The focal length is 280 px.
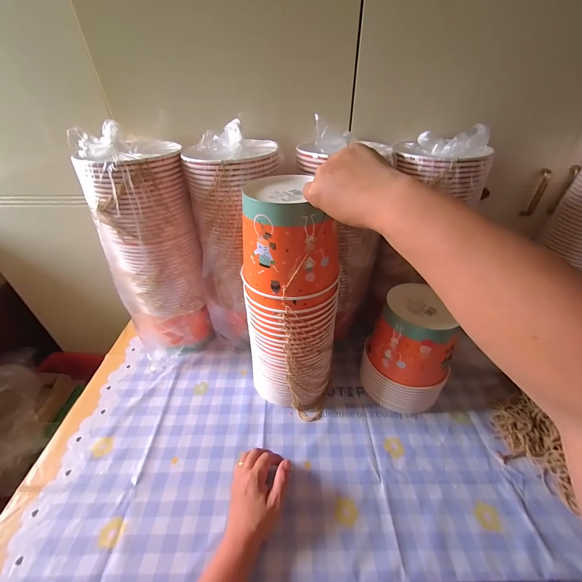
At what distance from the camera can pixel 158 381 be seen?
24.42 inches

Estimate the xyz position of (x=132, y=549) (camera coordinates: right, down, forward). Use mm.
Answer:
(-226, 367, 394)

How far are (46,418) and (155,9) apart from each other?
100.6 cm

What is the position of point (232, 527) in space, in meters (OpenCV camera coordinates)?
(-0.081, 0.325, 0.381)

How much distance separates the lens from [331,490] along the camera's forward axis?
1.483 feet

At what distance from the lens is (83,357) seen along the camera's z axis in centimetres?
102.7

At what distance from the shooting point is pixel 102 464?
1.585 feet

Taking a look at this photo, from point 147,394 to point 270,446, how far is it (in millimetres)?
291

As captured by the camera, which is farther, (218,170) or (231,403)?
(231,403)

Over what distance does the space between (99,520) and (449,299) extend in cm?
57.6

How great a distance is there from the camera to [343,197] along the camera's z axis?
266 mm

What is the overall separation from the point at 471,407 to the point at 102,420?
0.75 meters

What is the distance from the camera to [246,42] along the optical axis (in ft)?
1.86

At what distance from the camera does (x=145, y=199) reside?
443 millimetres

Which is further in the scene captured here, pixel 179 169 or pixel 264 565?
pixel 179 169

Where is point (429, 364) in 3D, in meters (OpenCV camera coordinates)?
(0.240, 0.129, 0.482)

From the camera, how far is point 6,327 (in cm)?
84.1

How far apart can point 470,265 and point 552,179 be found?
2.190 feet

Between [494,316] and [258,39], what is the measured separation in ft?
2.24

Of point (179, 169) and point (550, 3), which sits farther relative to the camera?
point (550, 3)

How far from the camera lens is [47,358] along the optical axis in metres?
0.93
